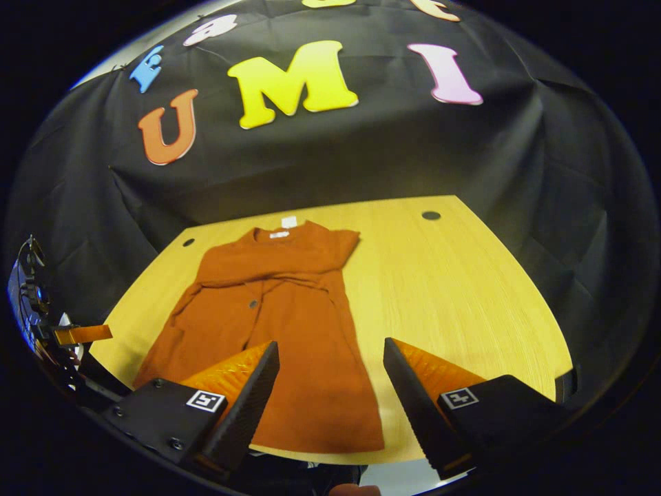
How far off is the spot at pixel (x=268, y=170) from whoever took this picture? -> about 66.8 cm
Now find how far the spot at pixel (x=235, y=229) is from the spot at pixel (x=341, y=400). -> about 71.3 cm
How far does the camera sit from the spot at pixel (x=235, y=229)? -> about 75.9 cm
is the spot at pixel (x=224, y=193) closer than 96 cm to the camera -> yes
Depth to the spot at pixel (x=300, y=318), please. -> about 37.1 cm
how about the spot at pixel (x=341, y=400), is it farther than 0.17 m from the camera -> yes
